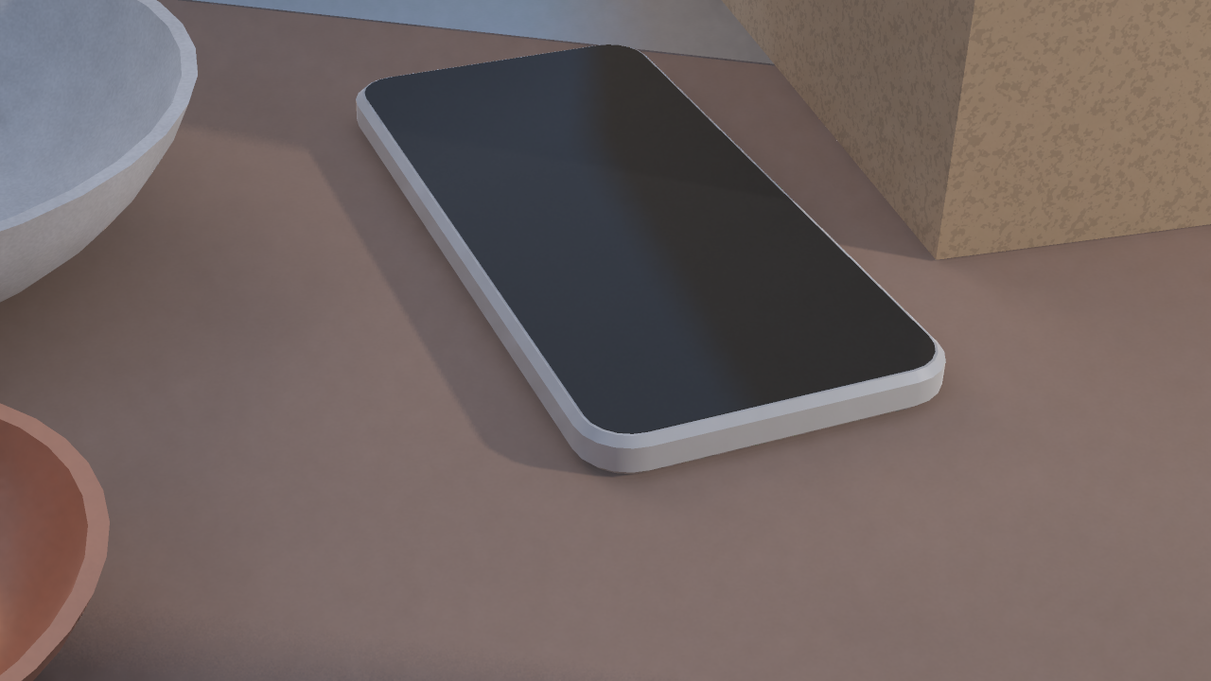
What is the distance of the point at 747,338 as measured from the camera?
0.319 m

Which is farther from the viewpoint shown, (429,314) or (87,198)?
(429,314)

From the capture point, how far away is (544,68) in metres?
0.410

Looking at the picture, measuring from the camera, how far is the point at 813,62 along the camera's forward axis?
40.9 centimetres

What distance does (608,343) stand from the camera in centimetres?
31.6

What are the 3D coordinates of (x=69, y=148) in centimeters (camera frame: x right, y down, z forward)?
(-11.1, -4.0, 36.8)

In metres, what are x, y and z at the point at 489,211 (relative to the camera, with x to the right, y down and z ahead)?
(-0.023, -0.026, 0.354)

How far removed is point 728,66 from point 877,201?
0.071 m

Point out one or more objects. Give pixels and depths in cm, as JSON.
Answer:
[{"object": "phone", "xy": [641, 259], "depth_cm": 34.1}]

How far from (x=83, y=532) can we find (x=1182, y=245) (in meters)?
0.229

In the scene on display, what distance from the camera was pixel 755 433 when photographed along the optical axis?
0.992 ft

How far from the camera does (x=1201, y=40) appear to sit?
346 millimetres

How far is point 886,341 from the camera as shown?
0.319 metres

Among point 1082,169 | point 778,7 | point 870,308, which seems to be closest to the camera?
point 870,308

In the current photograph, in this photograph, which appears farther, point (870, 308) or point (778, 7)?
point (778, 7)

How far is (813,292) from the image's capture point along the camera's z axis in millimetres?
332

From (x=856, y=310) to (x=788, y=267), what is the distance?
19mm

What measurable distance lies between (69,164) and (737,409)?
0.155 metres
